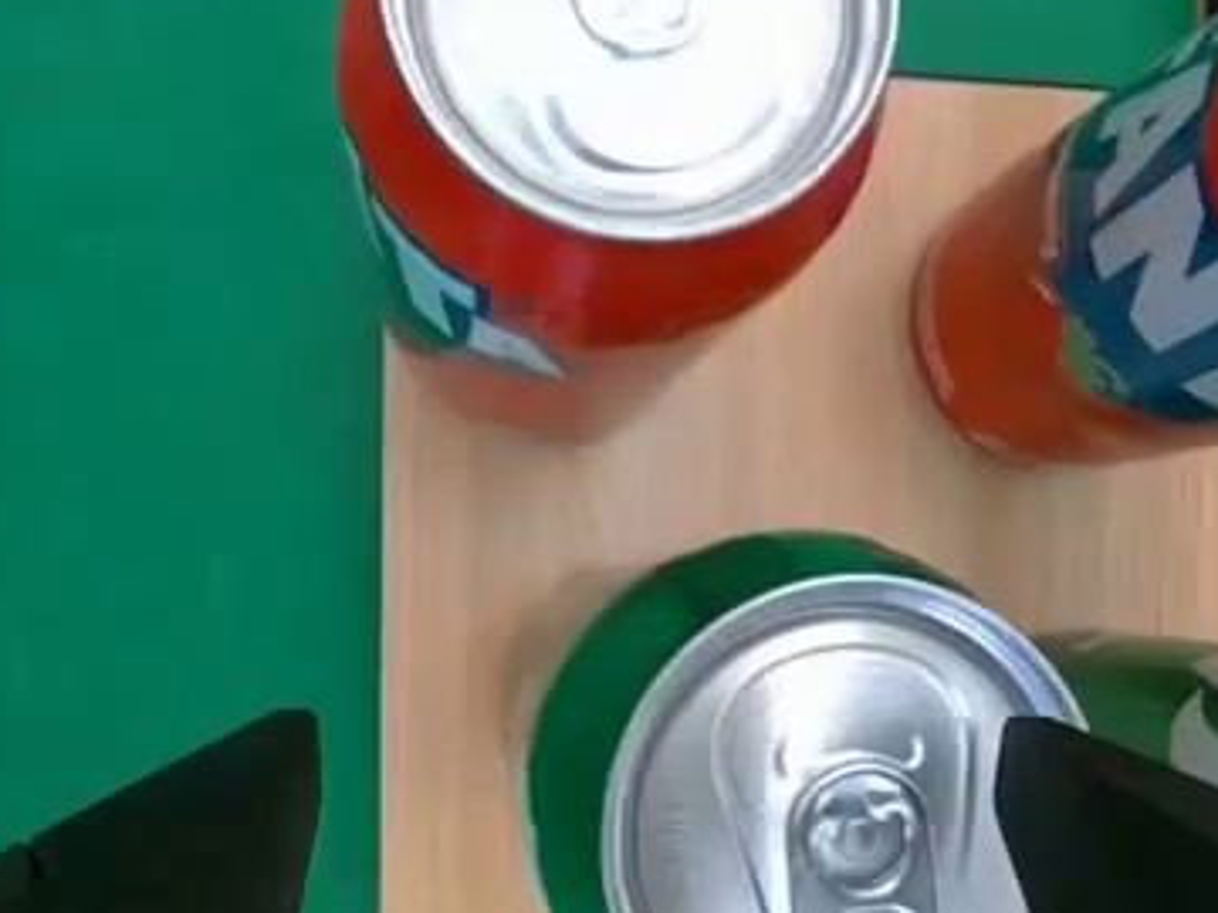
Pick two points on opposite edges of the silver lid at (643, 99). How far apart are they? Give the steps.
Real size ≈ 4.8 cm
Edge pixels: (417, 99), (874, 99)
Apparent size = 874 - 417 = 457 px
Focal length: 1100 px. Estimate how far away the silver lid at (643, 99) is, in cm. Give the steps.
Depth = focal length × real size / apparent size = 1100 × 4.8 / 457 = 11.6 cm
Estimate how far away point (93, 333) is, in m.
0.265
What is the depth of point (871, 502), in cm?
24.1
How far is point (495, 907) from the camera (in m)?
0.231
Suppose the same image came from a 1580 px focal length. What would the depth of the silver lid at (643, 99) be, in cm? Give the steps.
Depth = focal length × real size / apparent size = 1580 × 4.8 / 457 = 16.6 cm
